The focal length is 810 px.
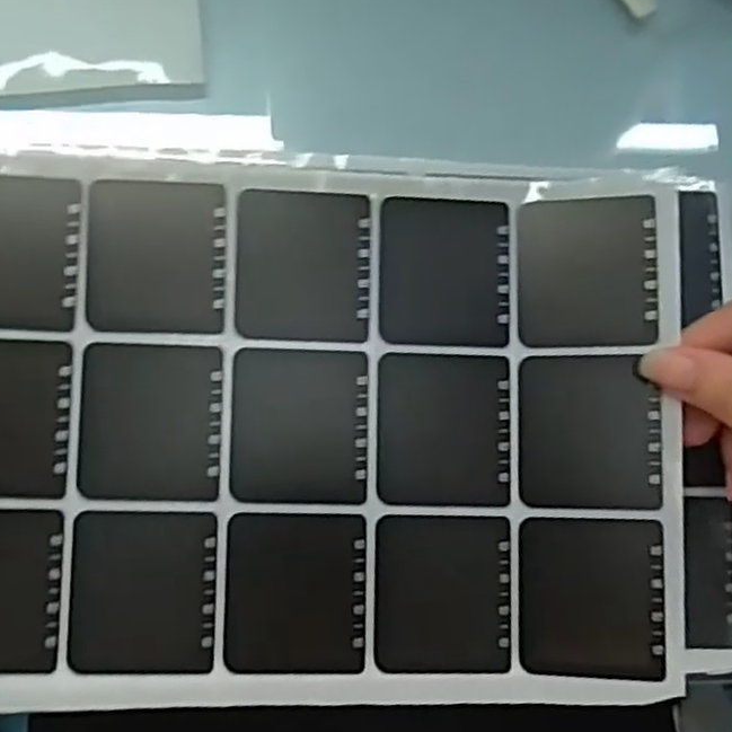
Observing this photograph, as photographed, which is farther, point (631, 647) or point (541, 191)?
point (541, 191)

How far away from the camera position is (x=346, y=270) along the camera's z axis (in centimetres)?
30.1

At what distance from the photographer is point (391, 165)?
0.313 metres

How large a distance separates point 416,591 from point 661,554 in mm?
87

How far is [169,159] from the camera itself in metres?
0.299

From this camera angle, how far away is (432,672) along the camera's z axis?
0.281 m

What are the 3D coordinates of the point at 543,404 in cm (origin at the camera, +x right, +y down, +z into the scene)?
(6.5, 1.4, 29.9)

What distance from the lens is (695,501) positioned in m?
0.306

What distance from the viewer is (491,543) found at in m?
0.292

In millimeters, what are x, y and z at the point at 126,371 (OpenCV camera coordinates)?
(-85, 2, 284)

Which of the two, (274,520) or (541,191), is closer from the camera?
(274,520)

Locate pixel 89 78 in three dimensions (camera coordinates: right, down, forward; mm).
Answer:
(-105, -109, 309)

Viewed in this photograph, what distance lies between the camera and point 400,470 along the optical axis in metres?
0.292

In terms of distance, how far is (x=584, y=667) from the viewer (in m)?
0.282

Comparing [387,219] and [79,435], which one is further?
[387,219]

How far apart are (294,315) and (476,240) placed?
74mm

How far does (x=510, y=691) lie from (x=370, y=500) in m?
0.084

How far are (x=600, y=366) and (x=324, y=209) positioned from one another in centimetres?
11.7

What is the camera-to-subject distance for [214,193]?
300 mm

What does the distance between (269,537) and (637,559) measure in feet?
0.428

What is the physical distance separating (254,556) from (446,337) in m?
0.106
